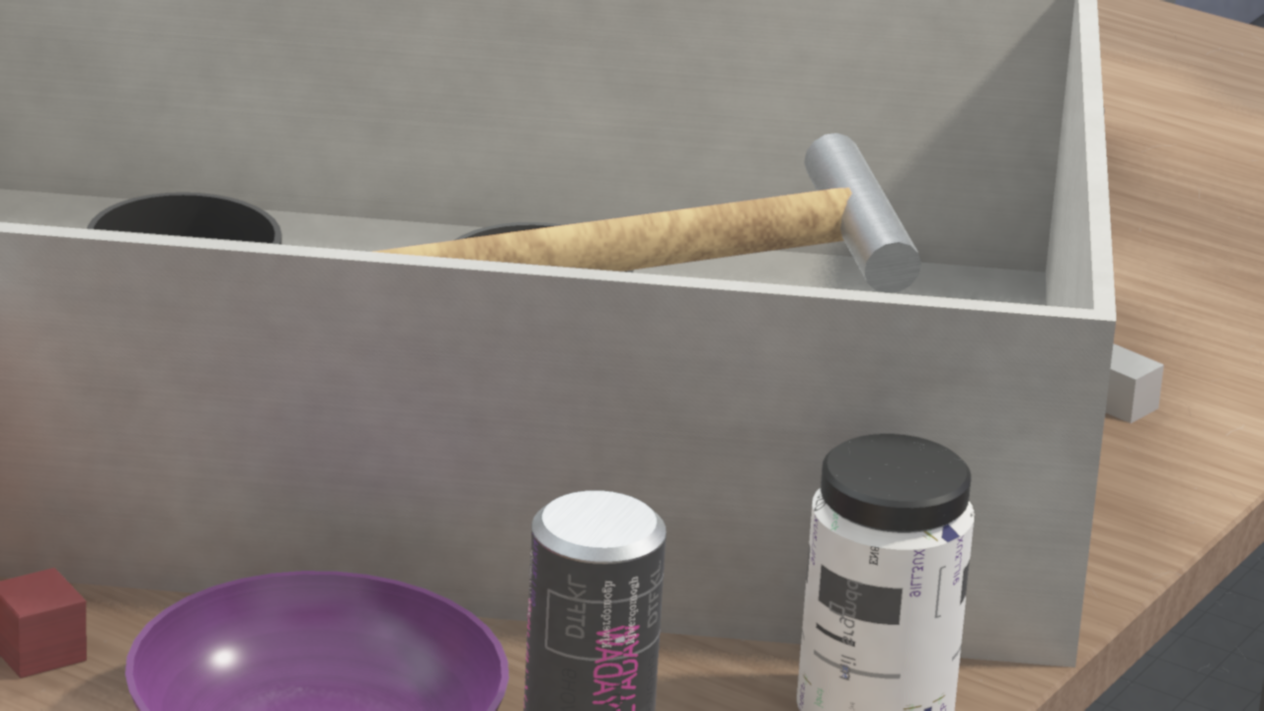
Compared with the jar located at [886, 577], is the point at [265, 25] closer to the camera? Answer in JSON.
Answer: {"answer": false}
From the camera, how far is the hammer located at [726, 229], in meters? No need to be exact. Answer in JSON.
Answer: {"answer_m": 1.9}
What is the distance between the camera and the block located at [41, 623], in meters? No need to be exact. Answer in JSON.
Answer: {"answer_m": 1.7}
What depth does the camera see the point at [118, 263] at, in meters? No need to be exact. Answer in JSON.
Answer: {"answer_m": 1.7}
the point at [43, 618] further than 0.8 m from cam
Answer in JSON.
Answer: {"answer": true}
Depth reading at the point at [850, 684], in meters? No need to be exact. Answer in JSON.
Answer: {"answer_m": 1.7}
